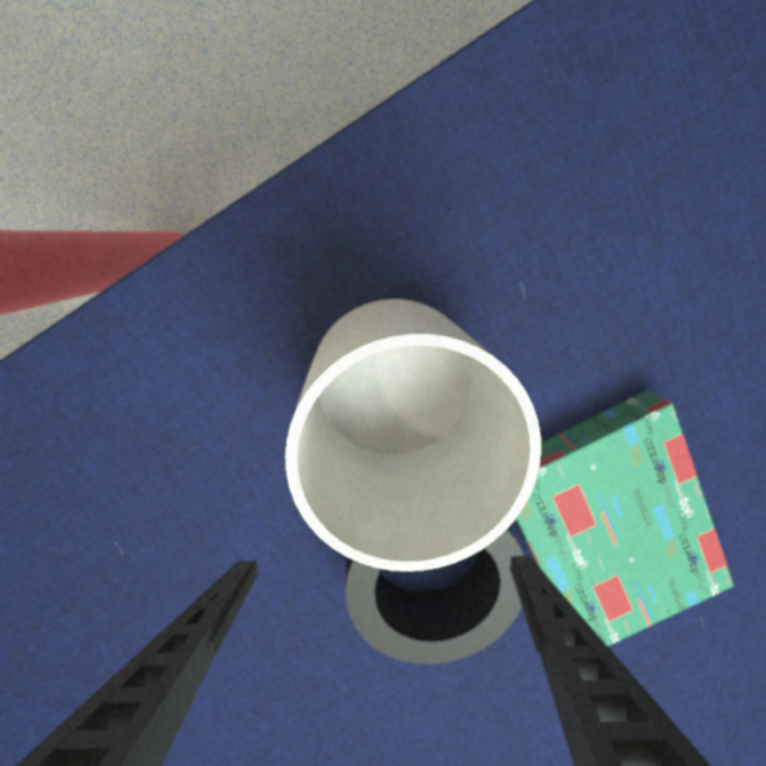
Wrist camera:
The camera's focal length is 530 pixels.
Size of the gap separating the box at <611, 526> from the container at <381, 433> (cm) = 3.6 cm
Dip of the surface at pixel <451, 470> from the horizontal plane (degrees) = 90°
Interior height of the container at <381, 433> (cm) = 11.4 cm
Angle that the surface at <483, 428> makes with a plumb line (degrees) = 0°
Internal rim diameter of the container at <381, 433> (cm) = 9.4 cm
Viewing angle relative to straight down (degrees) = 16°
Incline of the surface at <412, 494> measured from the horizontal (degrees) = 90°
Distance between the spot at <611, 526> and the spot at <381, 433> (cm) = 15.8 cm
